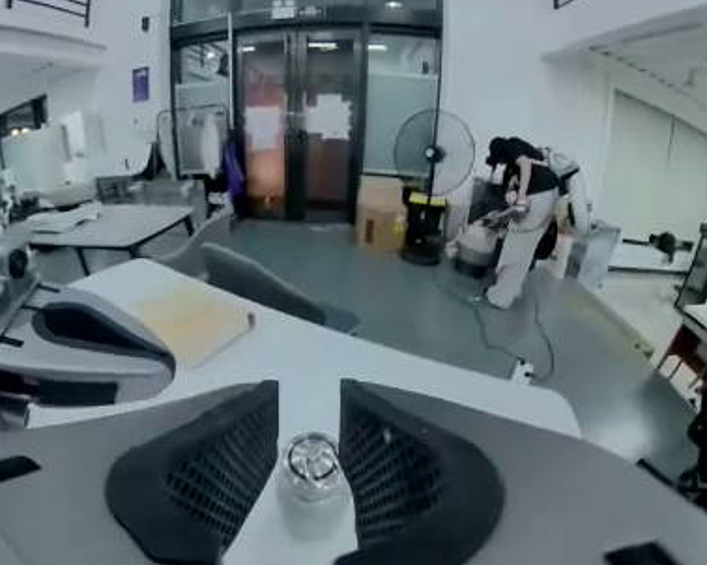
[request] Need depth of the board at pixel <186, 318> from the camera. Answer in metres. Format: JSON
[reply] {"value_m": 0.50}
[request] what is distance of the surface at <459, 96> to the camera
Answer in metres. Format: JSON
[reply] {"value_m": 2.77}
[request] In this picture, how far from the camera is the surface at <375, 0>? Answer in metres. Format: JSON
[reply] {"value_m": 2.52}
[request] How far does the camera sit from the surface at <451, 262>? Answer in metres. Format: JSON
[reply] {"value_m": 3.10}
